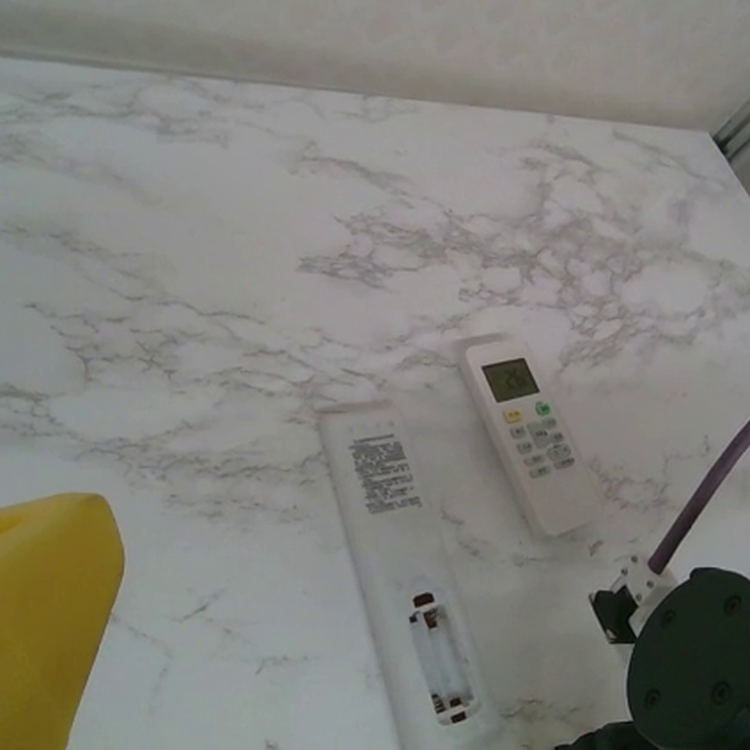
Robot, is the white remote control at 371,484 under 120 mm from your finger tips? nope
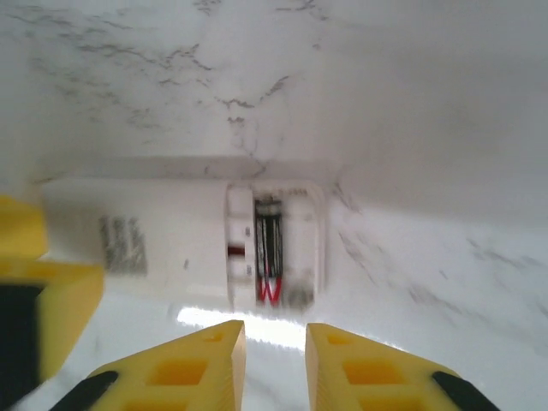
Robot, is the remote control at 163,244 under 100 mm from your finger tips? yep
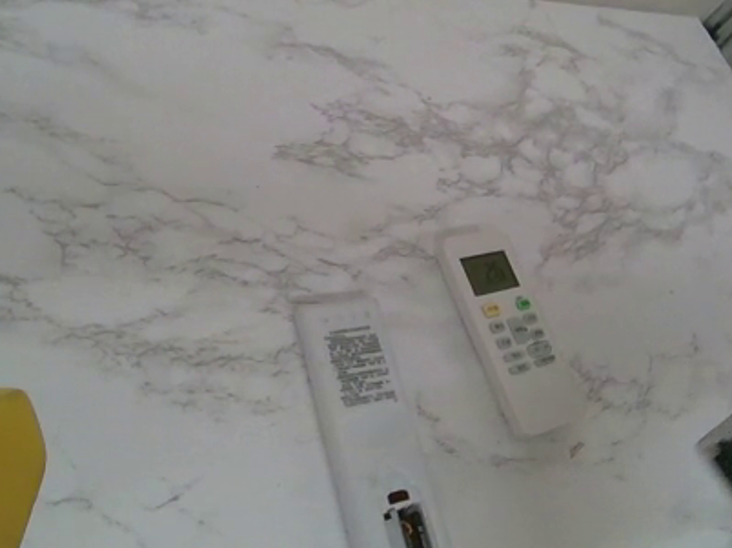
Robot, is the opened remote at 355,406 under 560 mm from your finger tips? yep
